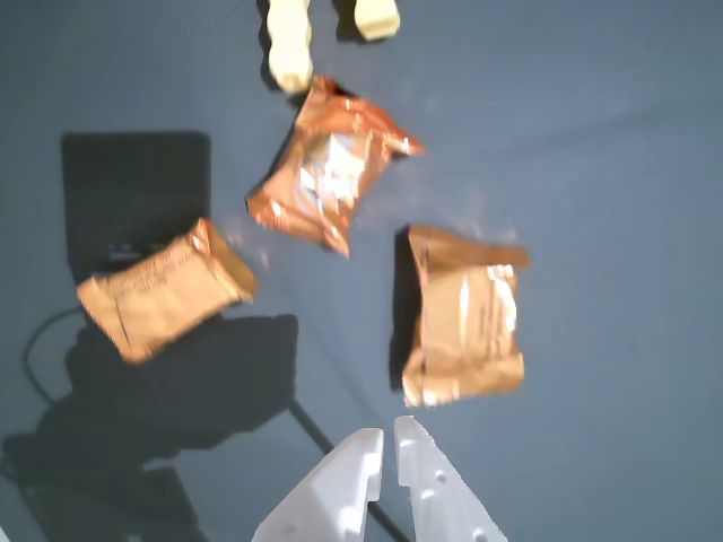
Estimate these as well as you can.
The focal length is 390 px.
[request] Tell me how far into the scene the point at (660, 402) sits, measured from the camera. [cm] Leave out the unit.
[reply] 16.1
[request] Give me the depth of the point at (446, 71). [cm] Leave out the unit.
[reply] 13.3
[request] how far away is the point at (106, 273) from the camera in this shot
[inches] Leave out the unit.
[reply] 6.0
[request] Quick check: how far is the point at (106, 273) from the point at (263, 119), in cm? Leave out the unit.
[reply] 8.4
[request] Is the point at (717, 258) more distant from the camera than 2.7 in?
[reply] Yes.
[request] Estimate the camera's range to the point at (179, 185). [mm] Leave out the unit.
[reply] 144
